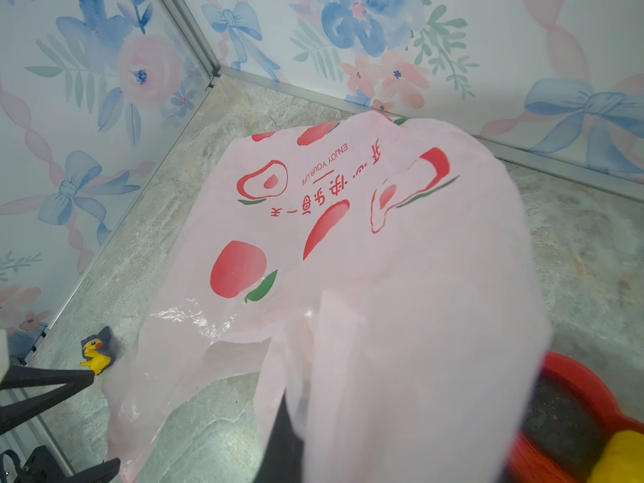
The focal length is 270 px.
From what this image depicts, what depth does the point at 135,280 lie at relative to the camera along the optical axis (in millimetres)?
475

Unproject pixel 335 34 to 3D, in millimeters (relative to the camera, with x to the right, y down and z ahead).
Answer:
(18, -297, 418)

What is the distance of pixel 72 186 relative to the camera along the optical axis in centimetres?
48.4

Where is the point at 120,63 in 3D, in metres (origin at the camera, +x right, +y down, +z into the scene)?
(-0.382, -0.316, 0.483)

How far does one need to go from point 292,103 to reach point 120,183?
40.8 centimetres

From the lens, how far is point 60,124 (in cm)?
43.7

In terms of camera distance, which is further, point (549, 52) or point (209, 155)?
point (209, 155)

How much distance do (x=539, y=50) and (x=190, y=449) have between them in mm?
637

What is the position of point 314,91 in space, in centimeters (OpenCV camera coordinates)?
(-1.8, -28.0, 54.2)

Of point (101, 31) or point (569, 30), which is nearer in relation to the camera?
point (569, 30)

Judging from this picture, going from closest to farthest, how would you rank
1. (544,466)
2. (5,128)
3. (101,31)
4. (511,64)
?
1. (544,466)
2. (511,64)
3. (5,128)
4. (101,31)

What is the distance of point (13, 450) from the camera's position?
0.407 meters

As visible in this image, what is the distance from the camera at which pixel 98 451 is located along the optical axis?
0.392 metres

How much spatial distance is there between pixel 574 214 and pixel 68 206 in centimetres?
82.5

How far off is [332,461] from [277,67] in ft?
1.994

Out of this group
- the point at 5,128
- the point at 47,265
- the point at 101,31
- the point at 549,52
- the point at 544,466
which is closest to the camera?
the point at 544,466

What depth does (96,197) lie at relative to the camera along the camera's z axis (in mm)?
528

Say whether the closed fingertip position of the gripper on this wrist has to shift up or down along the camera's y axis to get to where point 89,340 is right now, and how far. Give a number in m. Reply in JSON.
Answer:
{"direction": "down", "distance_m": 0.105}

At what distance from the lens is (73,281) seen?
54.6 centimetres

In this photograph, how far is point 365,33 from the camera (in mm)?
395

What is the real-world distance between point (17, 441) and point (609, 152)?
0.982 metres

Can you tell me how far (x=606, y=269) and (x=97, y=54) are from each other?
2.670 feet

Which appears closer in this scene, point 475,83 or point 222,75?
point 475,83

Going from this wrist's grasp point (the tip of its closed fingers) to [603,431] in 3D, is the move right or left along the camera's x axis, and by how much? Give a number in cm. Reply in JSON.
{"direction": "right", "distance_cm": 26.4}

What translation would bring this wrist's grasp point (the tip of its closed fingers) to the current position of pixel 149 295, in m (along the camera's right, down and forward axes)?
(-0.300, 0.039, 0.366)

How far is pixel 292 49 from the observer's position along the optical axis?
48.2 centimetres

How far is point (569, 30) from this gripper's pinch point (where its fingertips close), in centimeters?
40.9
